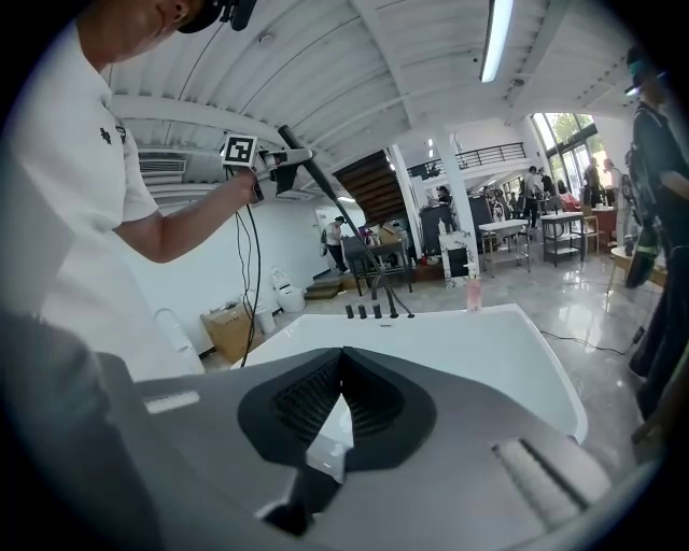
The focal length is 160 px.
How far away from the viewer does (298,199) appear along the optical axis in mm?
4199

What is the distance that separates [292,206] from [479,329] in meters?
4.487

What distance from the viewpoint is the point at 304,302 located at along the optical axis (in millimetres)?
3257

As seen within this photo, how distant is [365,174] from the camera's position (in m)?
3.585

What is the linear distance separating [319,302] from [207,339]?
7.023 feet

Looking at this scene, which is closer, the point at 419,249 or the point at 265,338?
the point at 265,338

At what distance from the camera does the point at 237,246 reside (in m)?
2.747

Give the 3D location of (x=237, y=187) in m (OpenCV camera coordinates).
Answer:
(-0.225, -0.170, 0.282)

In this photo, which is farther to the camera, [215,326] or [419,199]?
[419,199]

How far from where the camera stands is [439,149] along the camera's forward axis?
6.940ft

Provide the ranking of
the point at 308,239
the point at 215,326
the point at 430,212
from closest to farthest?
the point at 215,326
the point at 430,212
the point at 308,239

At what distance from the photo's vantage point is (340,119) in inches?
75.64

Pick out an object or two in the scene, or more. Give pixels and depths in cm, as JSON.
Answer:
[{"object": "taps", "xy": [376, 312], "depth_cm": 97.0}]

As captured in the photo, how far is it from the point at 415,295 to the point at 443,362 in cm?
178.2

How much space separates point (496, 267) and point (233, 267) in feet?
15.785

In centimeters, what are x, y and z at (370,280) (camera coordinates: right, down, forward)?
(53.0, 22.9, 331.1)

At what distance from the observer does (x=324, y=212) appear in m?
5.208

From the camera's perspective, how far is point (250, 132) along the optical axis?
4.781 ft
